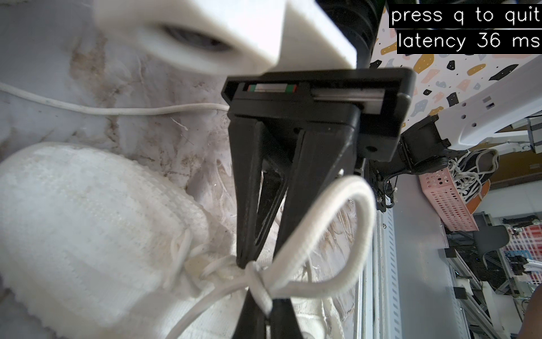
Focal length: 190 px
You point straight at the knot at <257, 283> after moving 0.4 centimeters left and 1.9 centimeters up.
